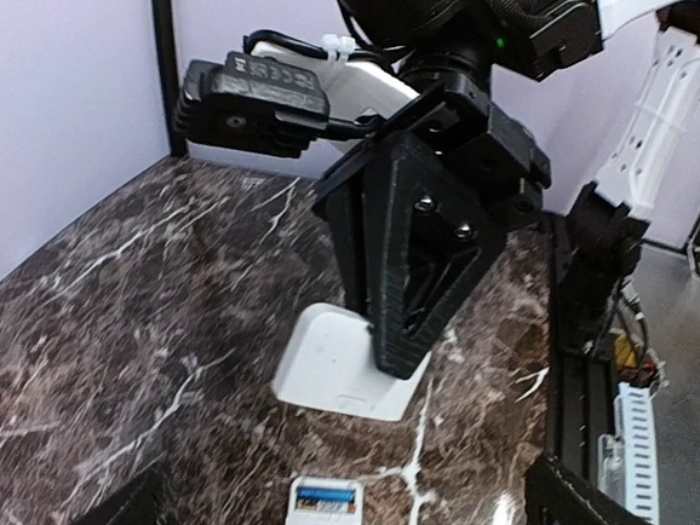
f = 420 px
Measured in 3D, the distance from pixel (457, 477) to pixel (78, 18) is 79.7 centimeters.
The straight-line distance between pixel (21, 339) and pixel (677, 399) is 76.0 centimeters.
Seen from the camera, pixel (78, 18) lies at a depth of 48.9 centimeters.
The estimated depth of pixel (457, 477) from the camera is 30.1 centimeters.
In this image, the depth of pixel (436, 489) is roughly 29.3 centimeters.
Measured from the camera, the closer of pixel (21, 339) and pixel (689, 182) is pixel (21, 339).
